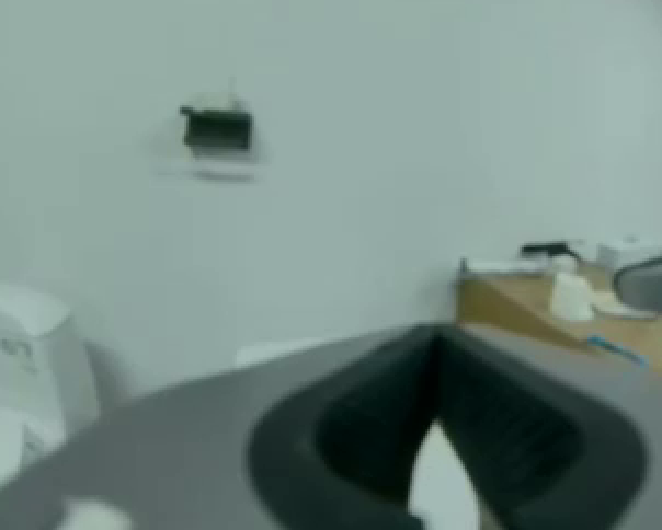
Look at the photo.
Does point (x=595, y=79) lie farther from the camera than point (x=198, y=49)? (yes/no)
Yes.
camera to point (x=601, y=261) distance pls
Approx. 113.7 cm.
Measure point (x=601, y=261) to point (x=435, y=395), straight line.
Approx. 150.7 cm.
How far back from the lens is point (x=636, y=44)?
Approx. 92.7 cm.
